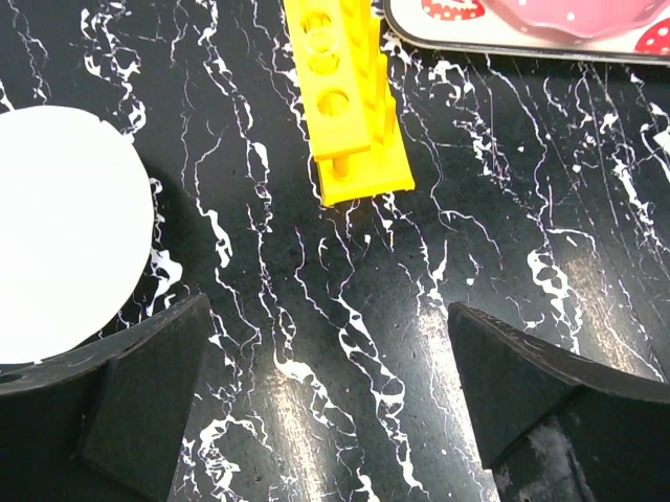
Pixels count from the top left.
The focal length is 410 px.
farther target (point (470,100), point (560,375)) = point (470,100)
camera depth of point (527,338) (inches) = 4
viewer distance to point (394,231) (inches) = 14
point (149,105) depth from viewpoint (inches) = 15
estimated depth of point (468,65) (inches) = 15
